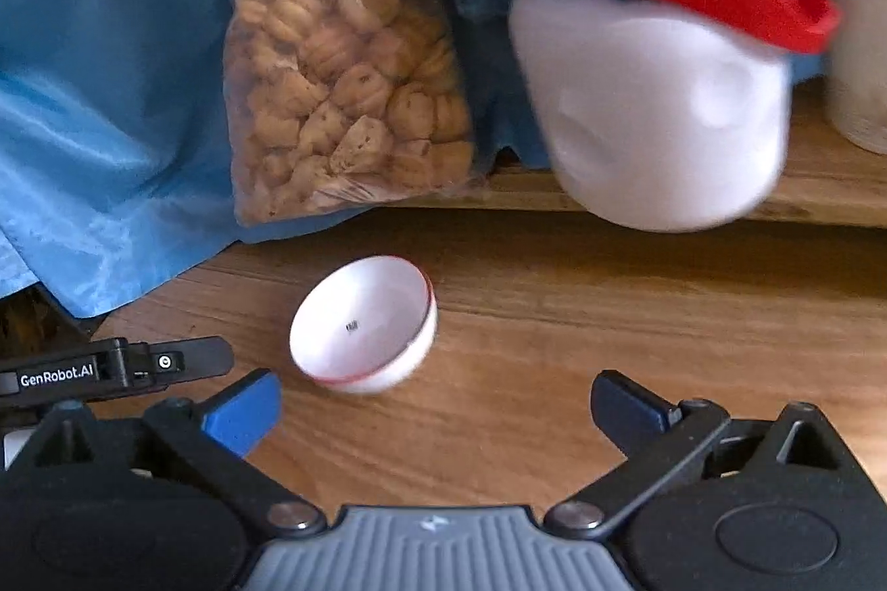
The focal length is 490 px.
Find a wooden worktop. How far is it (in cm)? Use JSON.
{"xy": [561, 357], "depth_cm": 24.1}
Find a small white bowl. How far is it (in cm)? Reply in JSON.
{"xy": [364, 330], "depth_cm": 29.8}
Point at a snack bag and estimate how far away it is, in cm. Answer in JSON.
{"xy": [343, 77], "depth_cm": 22.0}
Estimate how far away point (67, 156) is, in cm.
36.7
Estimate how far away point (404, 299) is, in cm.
28.3
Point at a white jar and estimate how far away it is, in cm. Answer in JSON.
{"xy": [647, 95], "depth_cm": 14.2}
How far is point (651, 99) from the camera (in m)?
0.142
